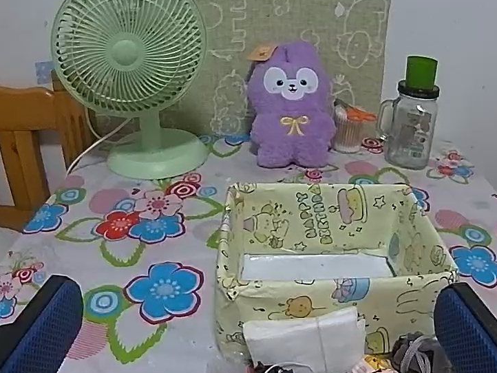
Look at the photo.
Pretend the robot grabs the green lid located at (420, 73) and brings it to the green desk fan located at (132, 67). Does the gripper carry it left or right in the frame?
left
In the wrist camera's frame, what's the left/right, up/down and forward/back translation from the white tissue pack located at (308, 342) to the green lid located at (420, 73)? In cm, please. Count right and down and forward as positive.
(+22.9, -27.8, +34.7)
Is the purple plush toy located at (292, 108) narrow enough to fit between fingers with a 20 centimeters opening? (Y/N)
Y
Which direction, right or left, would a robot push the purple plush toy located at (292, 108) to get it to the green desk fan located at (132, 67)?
left
